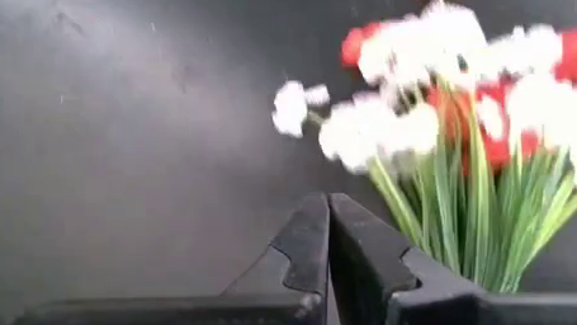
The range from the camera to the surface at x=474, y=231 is 9 inches.
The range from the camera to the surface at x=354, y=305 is 3 inches.
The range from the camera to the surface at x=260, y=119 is 10 inches.
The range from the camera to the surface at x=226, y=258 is 10 inches.
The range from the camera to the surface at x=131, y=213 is 10 inches.
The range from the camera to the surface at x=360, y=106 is 9 inches.
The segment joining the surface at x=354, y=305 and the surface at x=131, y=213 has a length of 8 inches.
